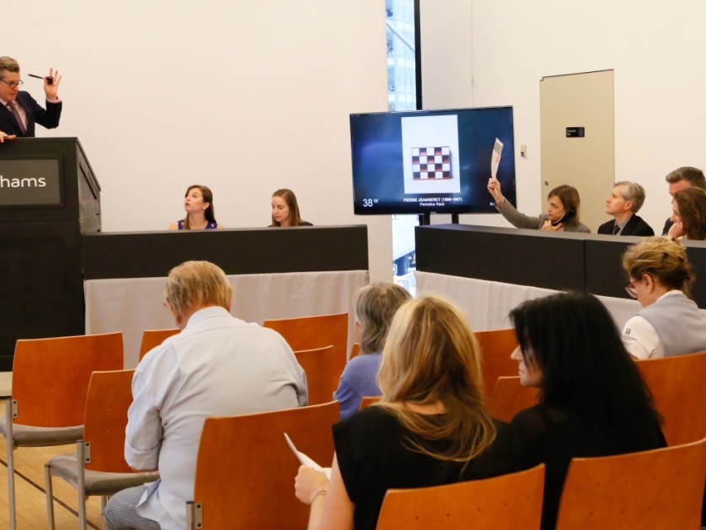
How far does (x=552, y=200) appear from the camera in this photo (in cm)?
601

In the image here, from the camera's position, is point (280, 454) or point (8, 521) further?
point (8, 521)

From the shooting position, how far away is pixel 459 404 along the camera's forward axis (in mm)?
1969

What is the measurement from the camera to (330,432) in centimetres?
265

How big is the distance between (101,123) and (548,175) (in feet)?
13.4

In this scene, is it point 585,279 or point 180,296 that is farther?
point 585,279

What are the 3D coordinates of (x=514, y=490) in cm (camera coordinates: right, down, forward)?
(33, 45, 190)

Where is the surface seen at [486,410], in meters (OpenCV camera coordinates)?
(0.29, 0.31, 2.02)

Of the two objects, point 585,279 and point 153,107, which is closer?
point 585,279

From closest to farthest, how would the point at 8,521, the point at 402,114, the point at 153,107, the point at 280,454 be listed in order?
the point at 280,454, the point at 8,521, the point at 402,114, the point at 153,107

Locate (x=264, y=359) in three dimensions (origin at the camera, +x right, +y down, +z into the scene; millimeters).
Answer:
(-261, 278, 2784)

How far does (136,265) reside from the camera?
617 cm

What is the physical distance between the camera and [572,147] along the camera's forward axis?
8525mm

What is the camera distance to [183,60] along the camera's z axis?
28.1ft

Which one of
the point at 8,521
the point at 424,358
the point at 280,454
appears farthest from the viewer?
the point at 8,521

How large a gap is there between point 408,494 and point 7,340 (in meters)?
4.86

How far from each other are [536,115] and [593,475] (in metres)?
7.21

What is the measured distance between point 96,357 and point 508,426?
228cm

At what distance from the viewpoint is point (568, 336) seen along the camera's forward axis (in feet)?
6.99

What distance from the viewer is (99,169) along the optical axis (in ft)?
27.5

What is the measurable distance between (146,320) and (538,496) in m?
4.56

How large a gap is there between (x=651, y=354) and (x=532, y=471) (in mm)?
1394

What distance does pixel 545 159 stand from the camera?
8.86 metres
